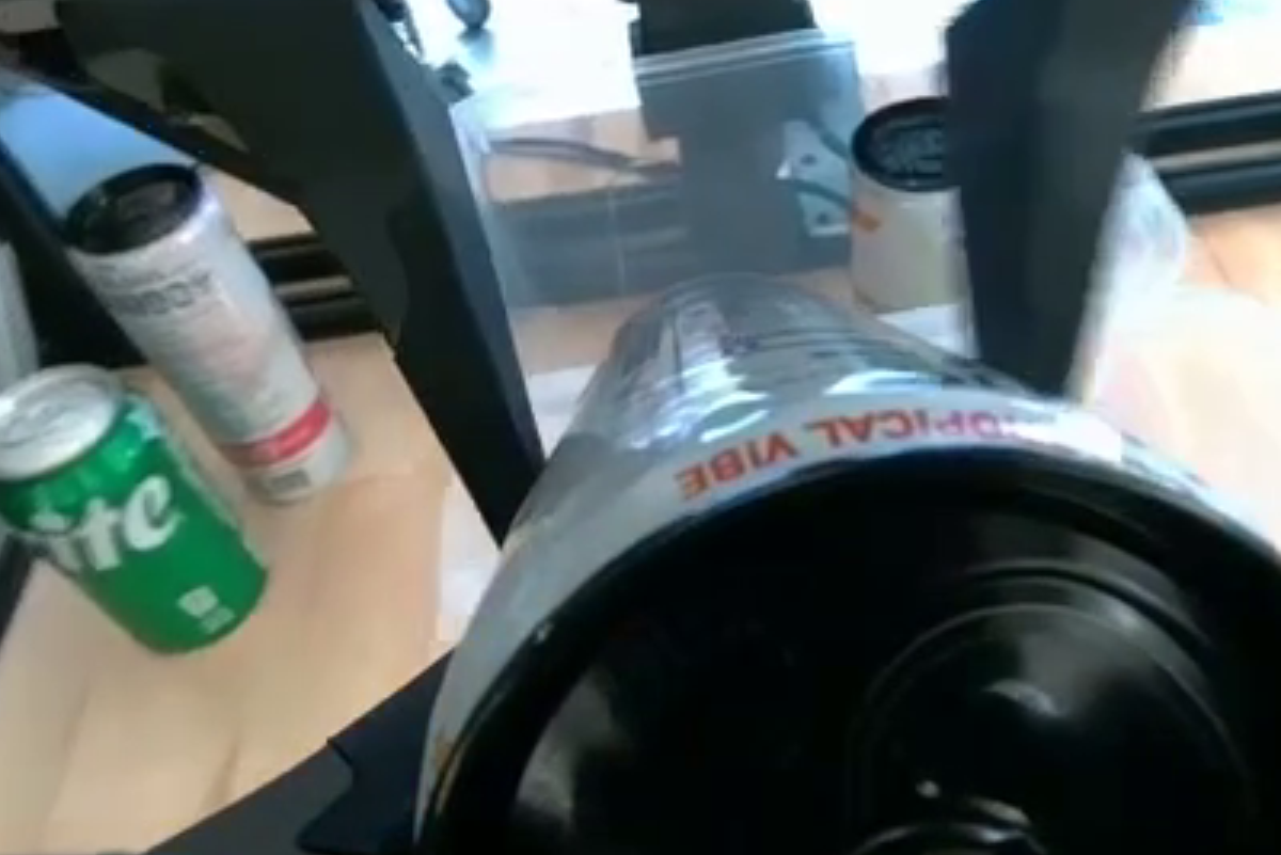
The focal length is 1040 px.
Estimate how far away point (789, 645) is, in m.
0.063
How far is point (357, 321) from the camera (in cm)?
56.9
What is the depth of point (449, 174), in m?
0.123
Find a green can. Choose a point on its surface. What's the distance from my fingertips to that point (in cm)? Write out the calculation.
Where the fingertips would meet: pixel (830, 655), depth: about 10.9 cm
Green can: pixel (94, 488), depth: about 37.0 cm
Ahead = object depth - fingertip depth = 37.0 - 10.9 = 26.1 cm
Right of the fingertips: about -23.9 cm
Down from the fingertips: about -1.5 cm
Total distance = sqrt(ahead^2 + right^2 + down^2) = sqrt(26.1^2 + (-23.9)^2 + (-1.5)^2) = 35.4 cm
